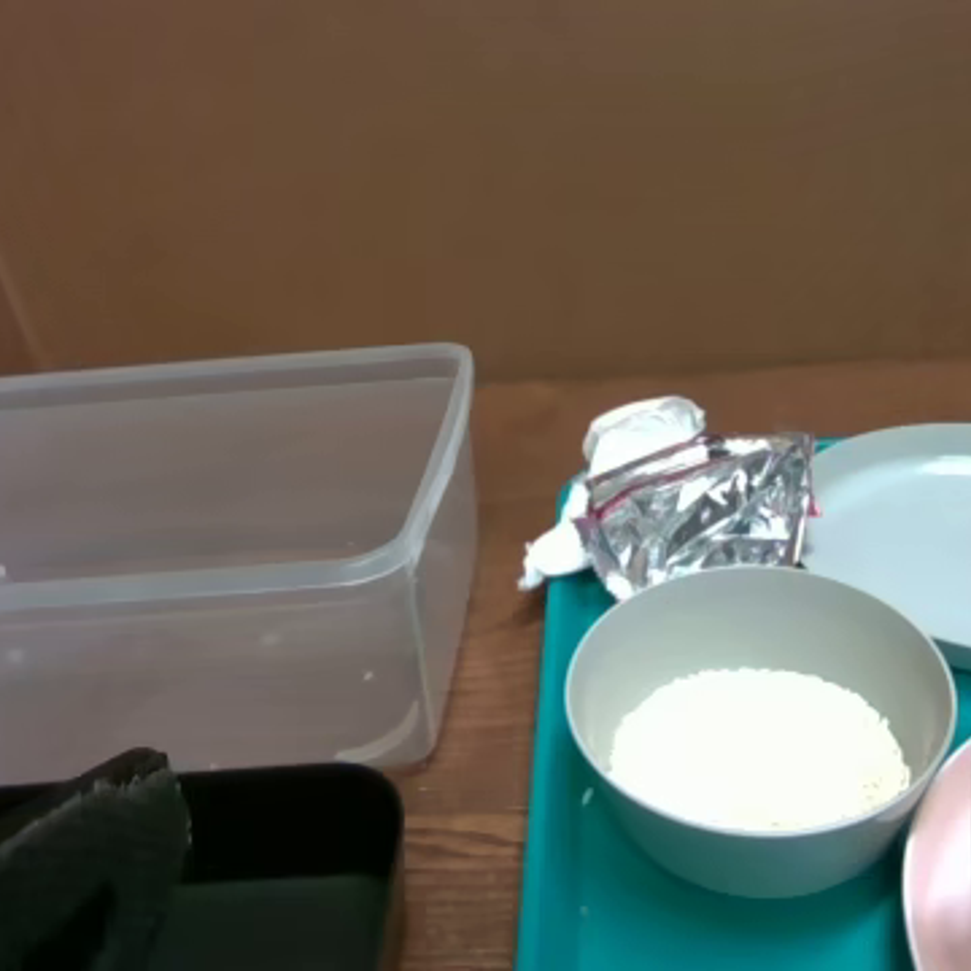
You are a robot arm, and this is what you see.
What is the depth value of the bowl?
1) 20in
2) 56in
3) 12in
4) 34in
3
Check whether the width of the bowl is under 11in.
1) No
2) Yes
2
